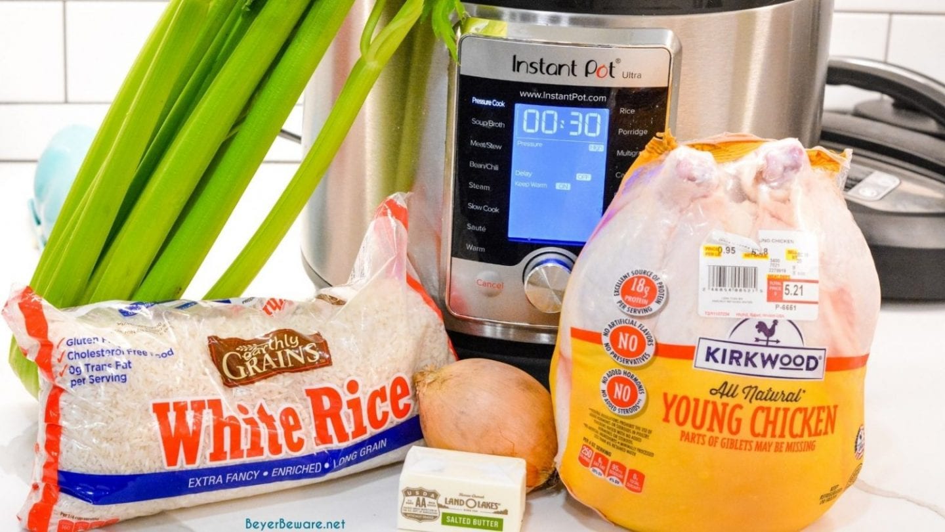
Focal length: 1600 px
<question>Let me know the depth of the yellow onion. Use a full sentence.</question>
<answer>In this image, the depth of the yellow onion is roughly 84.3cm.</answer>
<question>Find the distance between the teal object and the camera. Use a full sentence.</question>
<answer>Relative to the camera, the teal object sits at a depth of 116.2cm.</answer>
<question>How far away from the viewer does the blue lcd screen at (x=558, y=173) sit? Use a full sentence.</question>
<answer>The blue lcd screen at (x=558, y=173) has a depth from the camera of 87.9cm.</answer>
<question>In this picture, how far from the camera is the black control panel? Use a full sentence.</question>
<answer>The black control panel has a depth from the camera of 87.7cm.</answer>
<question>Does the spot at (x=602, y=39) lie beyond 38cm of the camera? Return a boolean.</question>
<answer>True</answer>
<question>I want to know how far the spot at (x=590, y=50) is from the camera. Tell me briefly.</question>
<answer>The spot at (x=590, y=50) appears at a camera distance of 85.8cm.</answer>
<question>Is the spot at (x=767, y=196) more distant from the camera than 30cm? Return a boolean.</question>
<answer>True</answer>
<question>the depth at the spot at (x=630, y=390)? Use a full sentence.</question>
<answer>The spot at (x=630, y=390) has a depth from the camera of 80.0cm.</answer>
